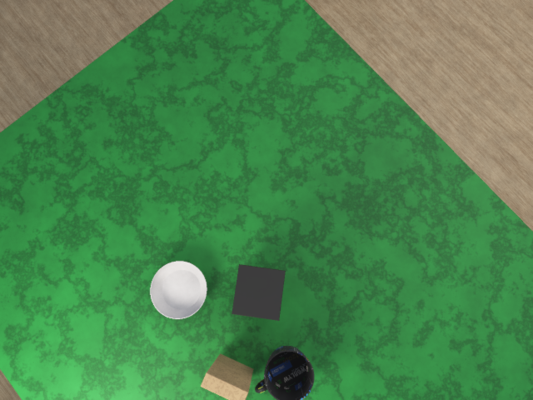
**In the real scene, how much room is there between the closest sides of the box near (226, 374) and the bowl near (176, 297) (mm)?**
100 mm.

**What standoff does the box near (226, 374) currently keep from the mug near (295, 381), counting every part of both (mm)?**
15 mm.

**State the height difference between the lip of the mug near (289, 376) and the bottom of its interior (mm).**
95 mm.

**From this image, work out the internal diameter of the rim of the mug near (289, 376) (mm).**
91 mm.

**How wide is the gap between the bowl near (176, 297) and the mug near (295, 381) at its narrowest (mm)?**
176 mm.

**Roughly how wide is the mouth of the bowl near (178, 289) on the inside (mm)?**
118 mm.

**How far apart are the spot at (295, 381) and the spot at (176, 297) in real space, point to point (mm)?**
309 mm.

